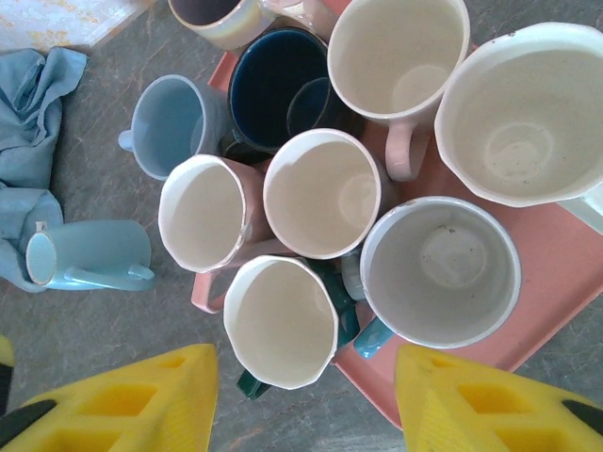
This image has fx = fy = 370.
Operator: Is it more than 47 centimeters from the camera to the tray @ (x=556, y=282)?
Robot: No.
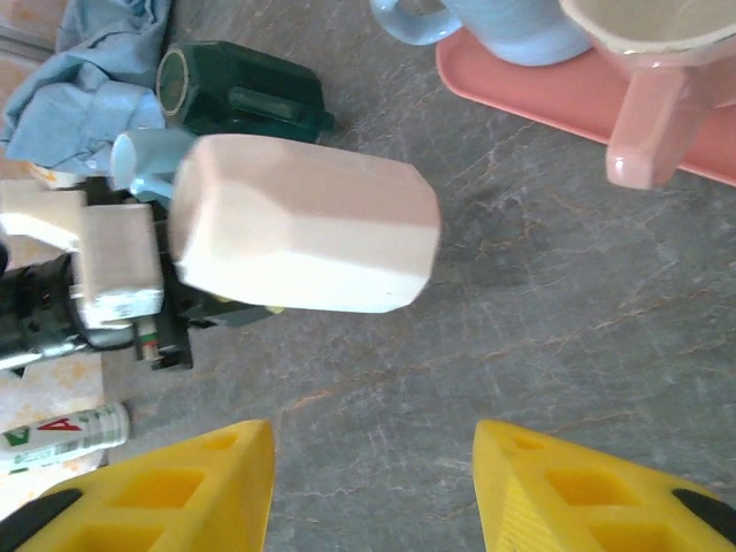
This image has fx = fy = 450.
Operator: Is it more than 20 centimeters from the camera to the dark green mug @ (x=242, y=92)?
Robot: Yes.
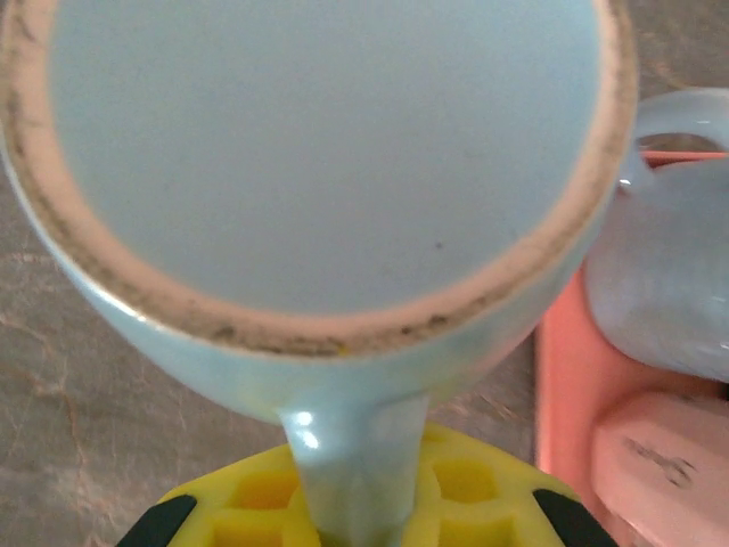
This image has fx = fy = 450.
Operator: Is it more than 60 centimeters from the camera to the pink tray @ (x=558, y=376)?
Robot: No.
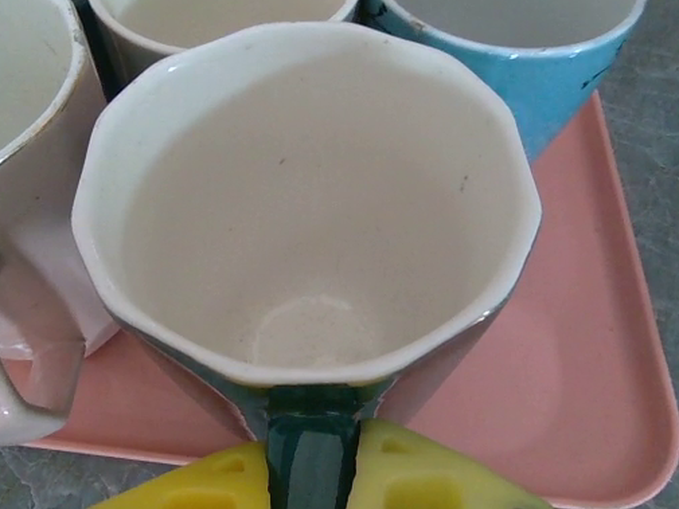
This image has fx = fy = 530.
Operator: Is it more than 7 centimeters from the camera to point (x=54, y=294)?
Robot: Yes.
